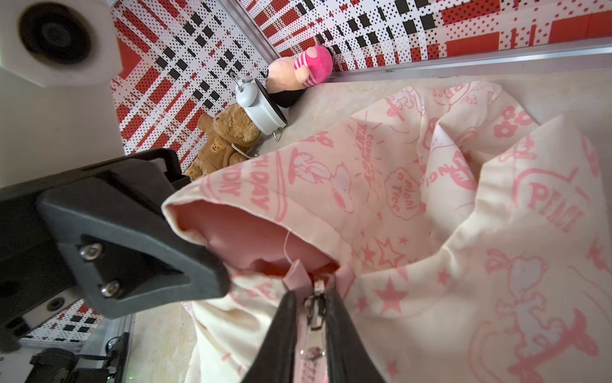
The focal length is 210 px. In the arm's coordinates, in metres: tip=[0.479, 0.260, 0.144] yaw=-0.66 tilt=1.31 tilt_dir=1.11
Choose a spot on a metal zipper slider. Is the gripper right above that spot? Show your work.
Metal zipper slider: pixel (313, 351)
Where the gripper would land: (309, 310)
Offset right in the picture: about 0.005 m
Offset up in the picture: about -0.015 m
Picture right, in the arm's axes = (cos(yaw), sin(yaw)) = (cos(-0.66), sin(-0.66)) = (0.790, -0.613)
Picture up, in the arm's axes = (-sin(yaw), cos(yaw)) = (0.613, 0.790)
Move = offset right * picture right + offset up * picture up = 0.005 * (0.790, -0.613) + (-0.015) * (0.613, 0.790) = (-0.005, -0.015) m
Target = tip + move = (0.479, 0.260) + (-0.005, -0.015) = (0.474, 0.245) m
Distance to move = sqrt((-0.005)^2 + (-0.015)^2) = 0.016 m
Lined up (within 0.02 m)? 0.016 < 0.02, so yes
